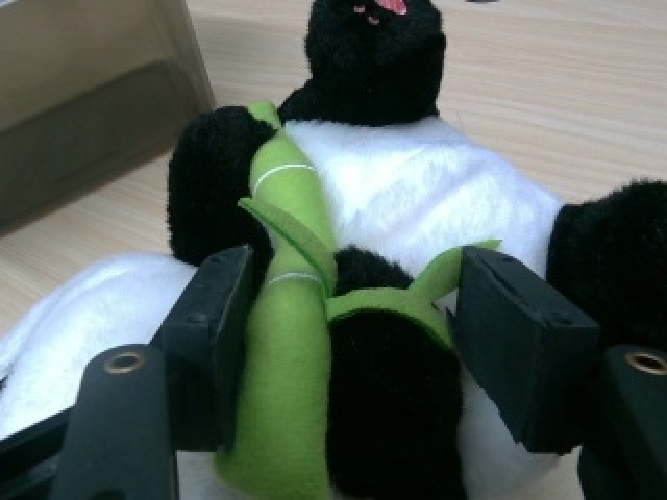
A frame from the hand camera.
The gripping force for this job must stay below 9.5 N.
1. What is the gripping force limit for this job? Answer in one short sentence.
The gripping force must stay below 9.5 N.
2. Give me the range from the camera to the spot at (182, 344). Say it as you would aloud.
Seven centimetres
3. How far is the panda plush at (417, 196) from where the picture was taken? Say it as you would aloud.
Thirteen centimetres
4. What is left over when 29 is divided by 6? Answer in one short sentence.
The remainder is 5.
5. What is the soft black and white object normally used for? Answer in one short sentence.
It is a toy for playing with or cuddling.
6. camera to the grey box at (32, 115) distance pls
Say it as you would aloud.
Twenty-four centimetres
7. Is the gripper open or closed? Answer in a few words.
Open, with its jaws apart.
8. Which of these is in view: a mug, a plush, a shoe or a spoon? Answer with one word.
Plush
